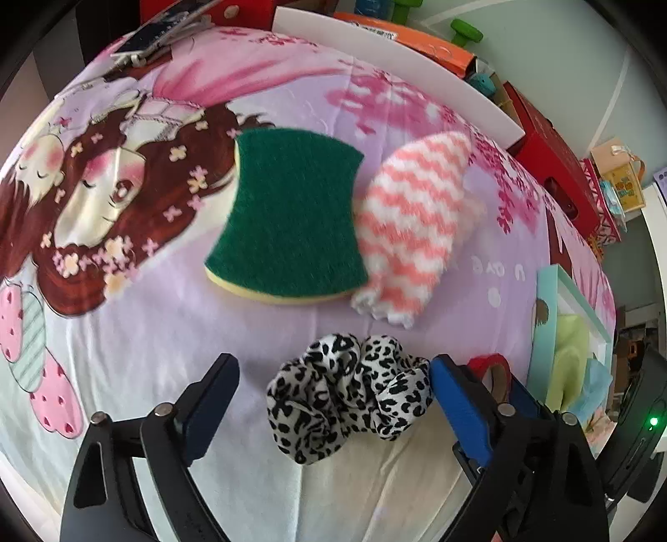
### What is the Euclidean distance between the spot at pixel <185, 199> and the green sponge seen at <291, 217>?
7.6 cm

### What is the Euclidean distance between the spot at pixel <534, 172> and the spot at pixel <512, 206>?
23.3 cm

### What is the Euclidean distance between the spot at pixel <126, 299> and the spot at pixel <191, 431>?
9.6 cm

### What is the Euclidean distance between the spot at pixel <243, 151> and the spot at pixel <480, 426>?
16.0 cm

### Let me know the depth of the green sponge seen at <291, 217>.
11.5 cm

